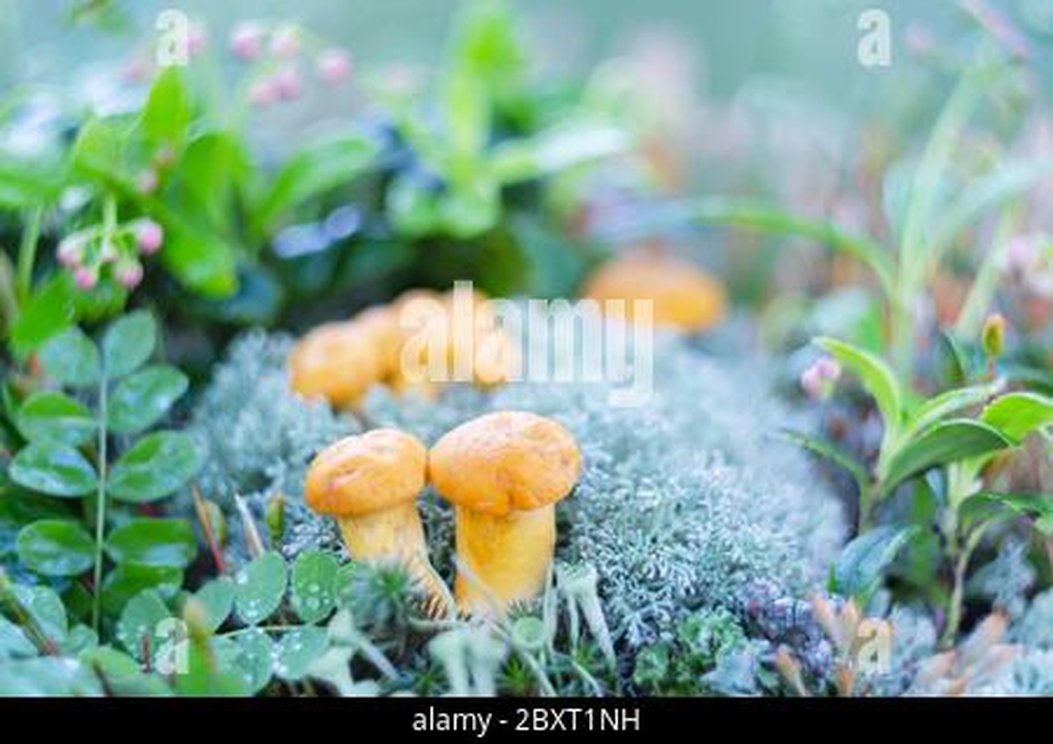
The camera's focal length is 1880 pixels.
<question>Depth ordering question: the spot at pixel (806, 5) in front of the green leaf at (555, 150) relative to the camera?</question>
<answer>no</answer>
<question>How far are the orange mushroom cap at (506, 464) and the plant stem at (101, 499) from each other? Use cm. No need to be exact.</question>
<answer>9 centimeters</answer>
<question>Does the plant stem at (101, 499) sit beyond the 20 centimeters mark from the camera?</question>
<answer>yes</answer>
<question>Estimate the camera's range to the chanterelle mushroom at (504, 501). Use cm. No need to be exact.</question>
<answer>35 centimeters</answer>
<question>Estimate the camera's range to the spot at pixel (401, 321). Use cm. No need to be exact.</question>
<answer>43 centimeters</answer>
